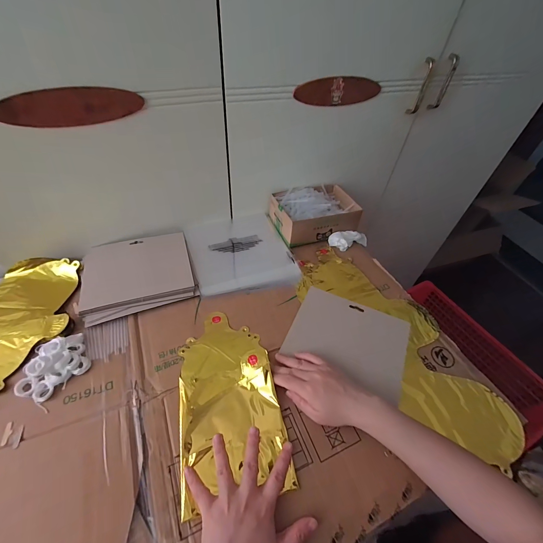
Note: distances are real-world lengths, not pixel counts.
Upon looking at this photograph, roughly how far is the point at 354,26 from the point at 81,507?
111.0cm

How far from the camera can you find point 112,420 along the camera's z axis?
1.219ft

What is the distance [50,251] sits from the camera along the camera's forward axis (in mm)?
531

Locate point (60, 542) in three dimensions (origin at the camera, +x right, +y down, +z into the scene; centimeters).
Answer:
(-22.7, 29.2, 29.3)

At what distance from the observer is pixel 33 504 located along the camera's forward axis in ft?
1.022

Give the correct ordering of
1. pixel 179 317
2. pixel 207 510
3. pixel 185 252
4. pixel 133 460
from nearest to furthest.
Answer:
pixel 207 510, pixel 133 460, pixel 179 317, pixel 185 252

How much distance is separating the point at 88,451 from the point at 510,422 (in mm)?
595

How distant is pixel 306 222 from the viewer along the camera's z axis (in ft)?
1.931

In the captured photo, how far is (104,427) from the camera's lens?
36.6 cm

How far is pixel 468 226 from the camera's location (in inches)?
60.79

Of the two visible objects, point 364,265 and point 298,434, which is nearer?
point 298,434

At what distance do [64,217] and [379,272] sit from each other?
655 millimetres

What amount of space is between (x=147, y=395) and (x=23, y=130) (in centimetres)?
49.5

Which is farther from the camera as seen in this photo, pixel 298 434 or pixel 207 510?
pixel 298 434

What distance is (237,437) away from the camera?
0.372 m

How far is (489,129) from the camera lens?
922 mm

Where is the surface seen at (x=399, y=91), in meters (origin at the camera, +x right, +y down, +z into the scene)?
(0.294, -0.412, 0.623)

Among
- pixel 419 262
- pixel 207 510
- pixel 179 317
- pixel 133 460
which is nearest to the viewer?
pixel 207 510

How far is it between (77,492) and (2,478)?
0.093m

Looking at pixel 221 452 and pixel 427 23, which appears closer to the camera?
pixel 221 452

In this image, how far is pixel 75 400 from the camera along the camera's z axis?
1.267ft

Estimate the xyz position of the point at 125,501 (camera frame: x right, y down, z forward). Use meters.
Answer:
(-0.172, 0.271, 0.321)

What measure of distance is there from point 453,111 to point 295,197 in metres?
0.807
